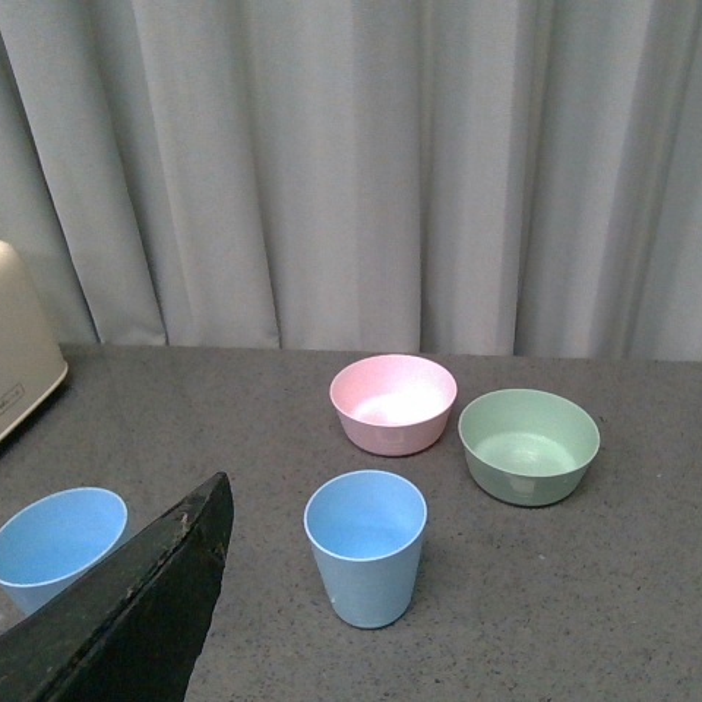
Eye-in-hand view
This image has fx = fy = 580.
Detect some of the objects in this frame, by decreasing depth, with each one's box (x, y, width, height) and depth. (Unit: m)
pink bowl: [329, 354, 127, 102]; 0.604 m
green bowl: [458, 389, 142, 117]; 0.546 m
blue cup: [304, 469, 123, 160]; 0.415 m

